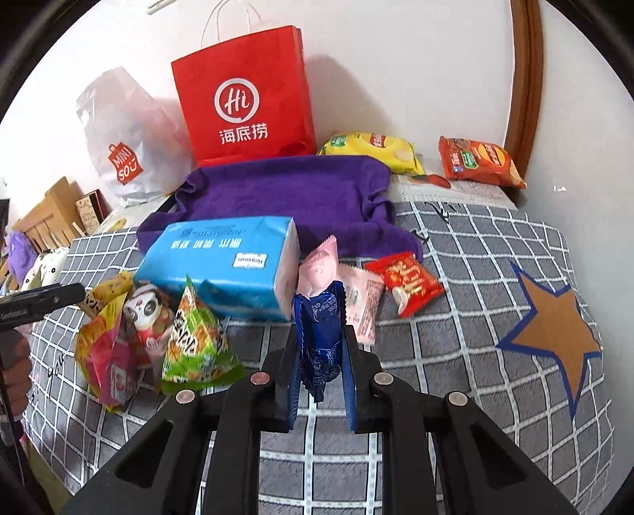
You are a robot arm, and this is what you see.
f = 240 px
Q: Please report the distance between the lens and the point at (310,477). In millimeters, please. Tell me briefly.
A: 119mm, roughly.
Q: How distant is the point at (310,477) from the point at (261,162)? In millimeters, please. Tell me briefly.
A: ~438mm
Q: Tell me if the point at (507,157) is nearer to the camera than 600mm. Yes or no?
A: yes
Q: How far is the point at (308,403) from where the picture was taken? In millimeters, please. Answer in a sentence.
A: That's 161mm.
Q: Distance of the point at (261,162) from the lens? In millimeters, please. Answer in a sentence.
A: Its depth is about 393mm.
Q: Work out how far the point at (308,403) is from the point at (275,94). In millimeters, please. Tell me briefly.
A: 407mm
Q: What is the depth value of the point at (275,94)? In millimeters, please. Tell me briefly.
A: Close to 306mm.
